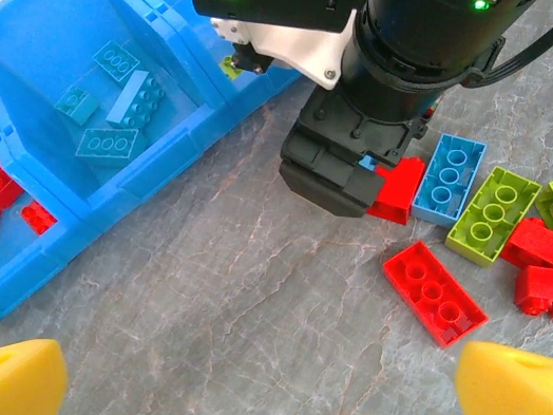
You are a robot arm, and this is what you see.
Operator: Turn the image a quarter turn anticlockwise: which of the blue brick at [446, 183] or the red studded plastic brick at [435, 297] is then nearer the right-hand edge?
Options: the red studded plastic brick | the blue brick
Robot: the red studded plastic brick
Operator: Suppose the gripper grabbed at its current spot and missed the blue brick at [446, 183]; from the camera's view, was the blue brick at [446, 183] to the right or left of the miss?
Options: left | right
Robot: right
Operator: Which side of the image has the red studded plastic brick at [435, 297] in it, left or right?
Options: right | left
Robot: right
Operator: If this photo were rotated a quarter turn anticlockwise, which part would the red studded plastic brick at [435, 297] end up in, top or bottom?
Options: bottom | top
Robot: top
